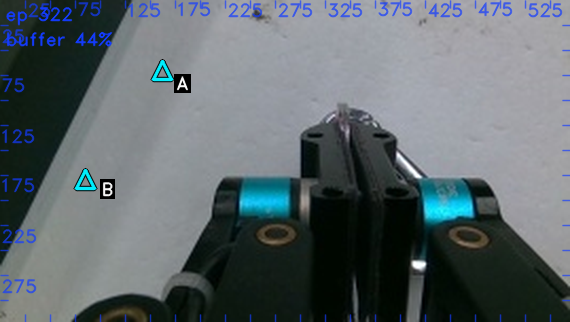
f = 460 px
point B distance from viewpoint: 14 centimetres
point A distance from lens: 14 centimetres
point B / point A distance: 4 centimetres
